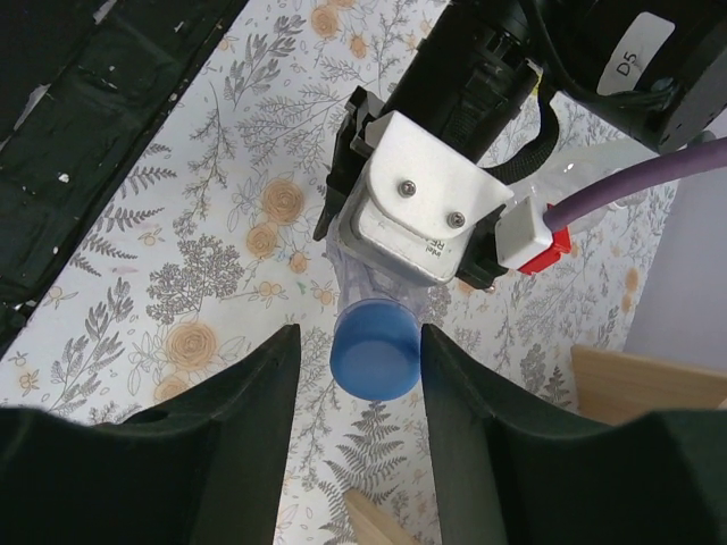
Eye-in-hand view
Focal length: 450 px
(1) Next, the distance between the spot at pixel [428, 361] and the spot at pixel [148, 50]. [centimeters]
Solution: 34.7
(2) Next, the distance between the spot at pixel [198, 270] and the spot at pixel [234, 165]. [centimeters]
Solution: 9.4
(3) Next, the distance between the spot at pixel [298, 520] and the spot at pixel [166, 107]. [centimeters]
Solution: 38.5
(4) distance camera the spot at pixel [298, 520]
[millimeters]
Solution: 422
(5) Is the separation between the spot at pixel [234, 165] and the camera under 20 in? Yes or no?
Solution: yes
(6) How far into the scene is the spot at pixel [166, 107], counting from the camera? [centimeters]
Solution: 35.0
